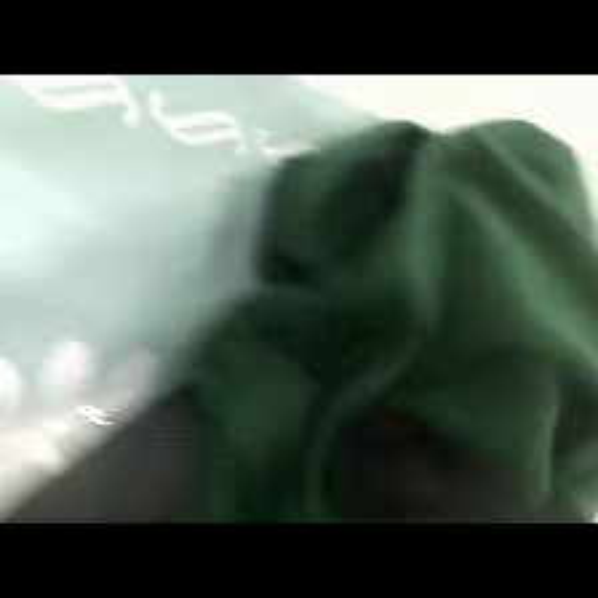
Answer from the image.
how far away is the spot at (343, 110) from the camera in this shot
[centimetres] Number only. 17.9
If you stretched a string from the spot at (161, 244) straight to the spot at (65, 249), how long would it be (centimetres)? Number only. 2.5
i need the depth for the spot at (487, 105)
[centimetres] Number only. 22.9
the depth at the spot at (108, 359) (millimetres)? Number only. 155
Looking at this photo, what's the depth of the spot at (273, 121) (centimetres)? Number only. 16.2
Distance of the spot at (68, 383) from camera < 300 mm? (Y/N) Y
